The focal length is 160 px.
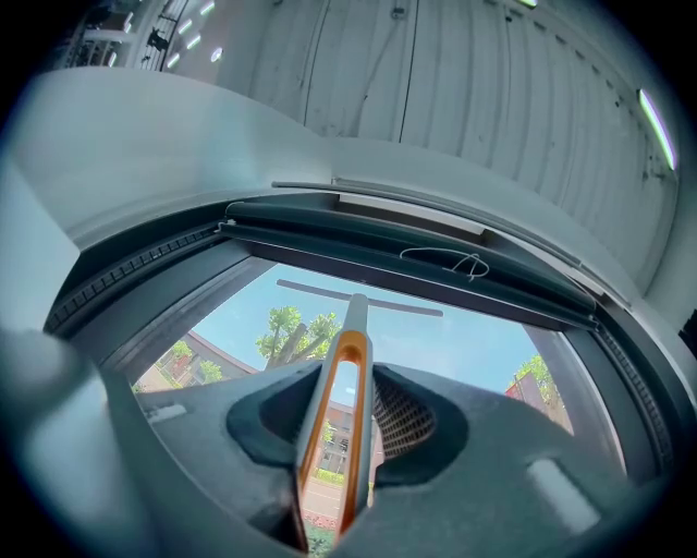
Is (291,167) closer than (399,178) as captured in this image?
Yes

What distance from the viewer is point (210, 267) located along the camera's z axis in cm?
23.1

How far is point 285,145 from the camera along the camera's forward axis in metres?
0.397

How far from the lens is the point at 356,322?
0.128 metres

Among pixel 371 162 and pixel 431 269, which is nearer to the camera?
pixel 431 269

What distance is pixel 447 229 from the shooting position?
0.813m

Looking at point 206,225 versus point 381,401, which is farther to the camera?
point 206,225

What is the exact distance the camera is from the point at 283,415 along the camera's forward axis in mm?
63

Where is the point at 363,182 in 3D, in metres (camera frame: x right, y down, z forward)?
(0.077, -0.551, 0.848)

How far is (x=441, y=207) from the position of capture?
1.046ft

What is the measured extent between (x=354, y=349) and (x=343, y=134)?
138.3 centimetres

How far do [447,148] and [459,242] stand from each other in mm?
1176

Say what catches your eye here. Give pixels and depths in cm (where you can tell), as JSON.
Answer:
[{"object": "window glass", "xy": [478, 348]}, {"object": "squeegee", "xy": [357, 311], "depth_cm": 13.9}]

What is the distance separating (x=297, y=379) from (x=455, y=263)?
21.3 centimetres

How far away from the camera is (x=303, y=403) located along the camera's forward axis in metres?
0.080

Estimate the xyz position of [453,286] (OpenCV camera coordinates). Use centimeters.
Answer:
(12.6, 0.6, 18.1)

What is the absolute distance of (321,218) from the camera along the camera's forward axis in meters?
0.230

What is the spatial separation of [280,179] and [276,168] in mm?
38
